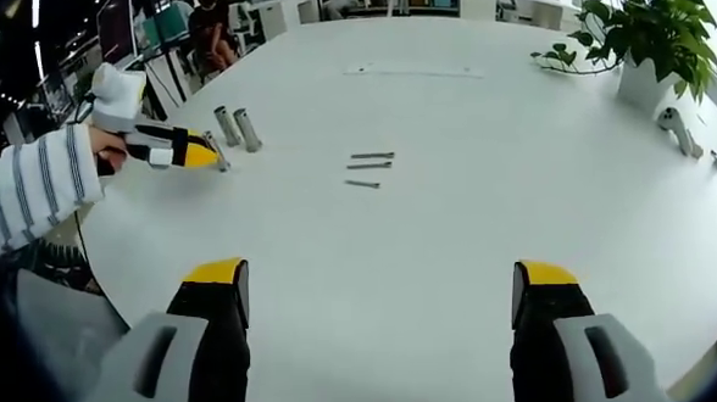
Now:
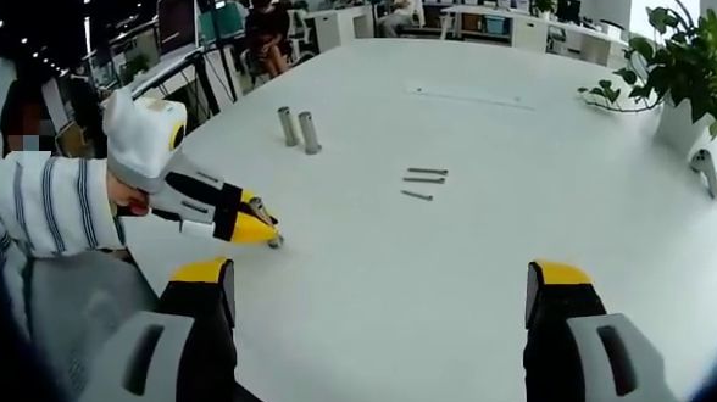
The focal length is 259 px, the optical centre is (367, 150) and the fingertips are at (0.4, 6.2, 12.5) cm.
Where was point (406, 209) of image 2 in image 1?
[354, 201]
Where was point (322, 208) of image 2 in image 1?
[267, 210]
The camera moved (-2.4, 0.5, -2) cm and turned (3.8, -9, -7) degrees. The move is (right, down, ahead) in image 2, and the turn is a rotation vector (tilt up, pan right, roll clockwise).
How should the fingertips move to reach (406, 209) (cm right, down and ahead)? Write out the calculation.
In image 1: (354, 201)
Lens distortion: too large to triangulate
Estimated depth ~ 28.4 cm
Right of the camera ~ 4.4 cm
Down from the camera ~ 6.7 cm
Offset = (right, down, depth) - fingertips = (4.4, 6.7, 28.4) - (0.4, 6.2, 12.5) = (4.0, 0.5, 15.9) cm
Between the fingers? no
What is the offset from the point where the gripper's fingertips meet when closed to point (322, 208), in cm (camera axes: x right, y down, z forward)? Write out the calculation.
In image 1: (267, 210)
Lens distortion: too large to triangulate
Estimated depth ~ 30.0 cm
Right of the camera ~ -5.4 cm
Down from the camera ~ 6.9 cm
Offset = (right, down, depth) - fingertips = (-5.4, 6.9, 30.0) - (0.4, 6.2, 12.5) = (-5.8, 0.7, 17.5) cm
Between the fingers? no
